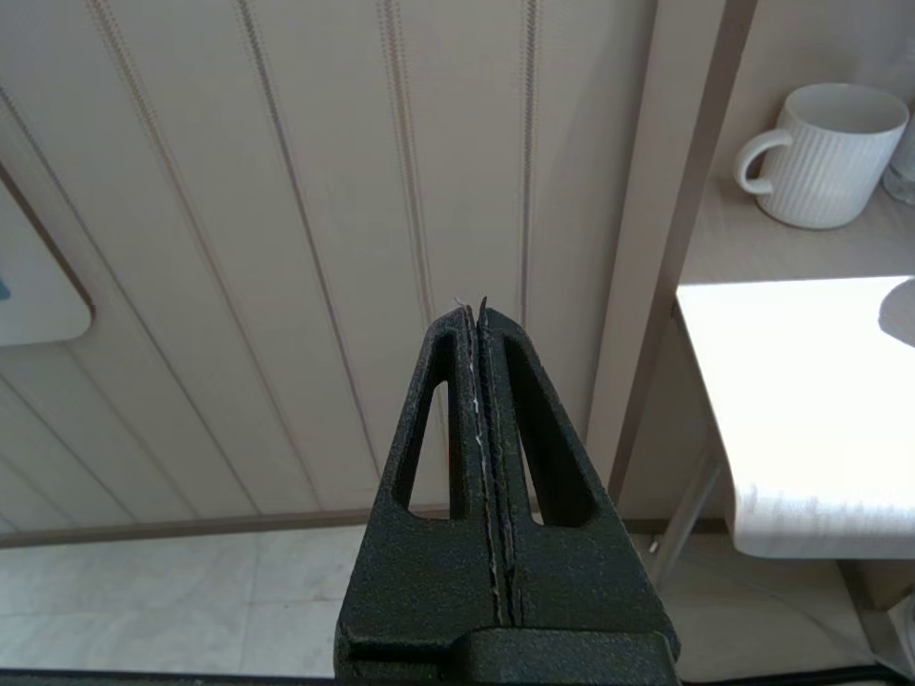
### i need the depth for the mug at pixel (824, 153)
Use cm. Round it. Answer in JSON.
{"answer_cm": 47}

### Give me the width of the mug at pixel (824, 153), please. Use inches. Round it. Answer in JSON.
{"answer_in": 4}

